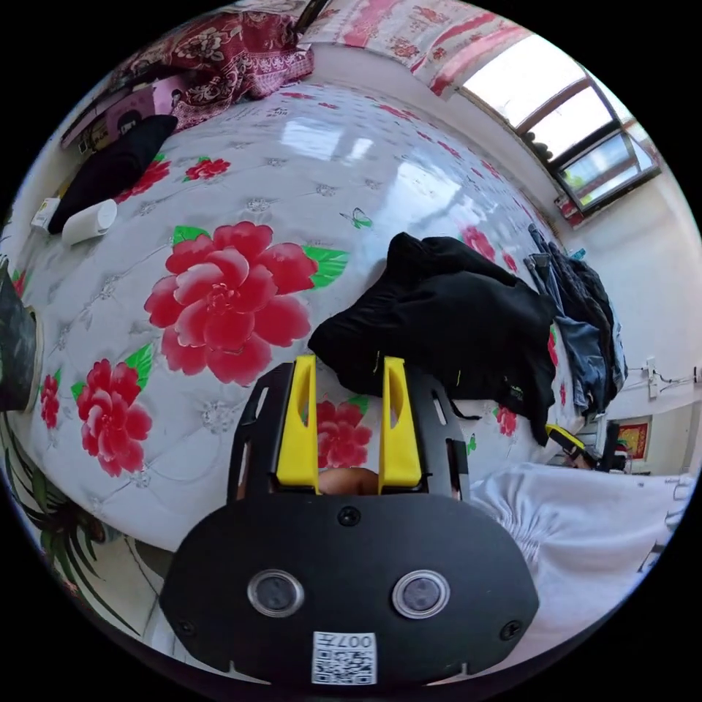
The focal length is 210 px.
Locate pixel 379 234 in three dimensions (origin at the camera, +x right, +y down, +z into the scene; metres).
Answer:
(0.040, -0.184, 0.276)

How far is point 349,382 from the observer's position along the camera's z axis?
0.202 metres

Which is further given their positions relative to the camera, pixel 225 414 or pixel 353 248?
pixel 353 248

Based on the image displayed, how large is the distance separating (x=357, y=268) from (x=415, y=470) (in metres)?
0.240

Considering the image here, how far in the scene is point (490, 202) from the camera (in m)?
0.547

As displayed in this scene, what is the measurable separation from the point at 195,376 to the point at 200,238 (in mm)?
167

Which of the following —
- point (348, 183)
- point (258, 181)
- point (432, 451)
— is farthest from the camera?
point (348, 183)

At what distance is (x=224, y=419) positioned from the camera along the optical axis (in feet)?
0.535

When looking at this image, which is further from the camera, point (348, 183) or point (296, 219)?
point (348, 183)

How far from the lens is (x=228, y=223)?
197mm

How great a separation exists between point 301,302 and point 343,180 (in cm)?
26.2

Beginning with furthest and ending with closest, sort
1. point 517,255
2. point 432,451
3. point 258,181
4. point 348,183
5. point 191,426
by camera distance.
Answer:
point 517,255
point 348,183
point 258,181
point 191,426
point 432,451

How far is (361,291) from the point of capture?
0.242 m

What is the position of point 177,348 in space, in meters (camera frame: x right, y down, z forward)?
(-0.173, -0.008, 0.158)

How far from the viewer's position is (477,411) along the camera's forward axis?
0.276 meters

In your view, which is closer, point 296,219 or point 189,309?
point 189,309

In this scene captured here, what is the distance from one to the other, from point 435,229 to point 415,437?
1.338 ft

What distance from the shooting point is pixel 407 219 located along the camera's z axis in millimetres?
312

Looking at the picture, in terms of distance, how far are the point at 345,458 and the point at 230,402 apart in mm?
125

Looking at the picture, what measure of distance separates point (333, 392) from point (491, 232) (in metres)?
0.630

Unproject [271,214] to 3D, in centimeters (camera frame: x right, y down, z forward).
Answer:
(-10.7, -18.7, 22.0)

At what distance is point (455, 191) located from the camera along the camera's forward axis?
44.2cm

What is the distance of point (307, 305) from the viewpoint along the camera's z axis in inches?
8.41
